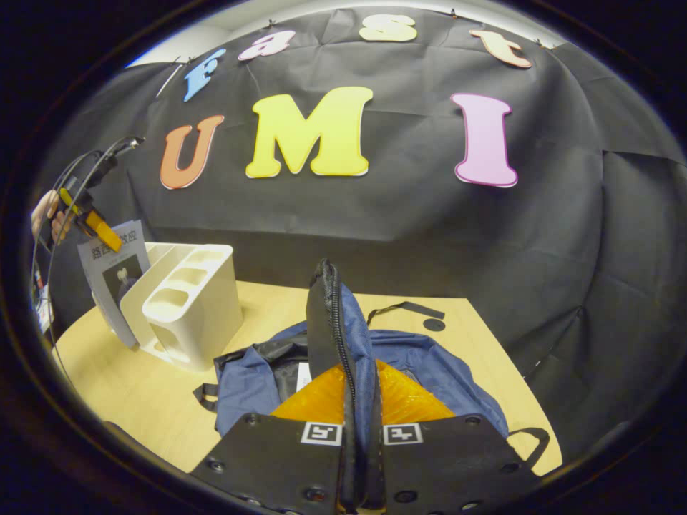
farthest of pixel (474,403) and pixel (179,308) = Pixel (179,308)
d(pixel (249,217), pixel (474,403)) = 28.2 inches
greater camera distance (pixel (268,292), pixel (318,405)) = Pixel (268,292)
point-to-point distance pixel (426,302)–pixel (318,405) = 23.3 inches
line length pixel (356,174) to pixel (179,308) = 20.3 inches
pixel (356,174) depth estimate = 21.8 inches
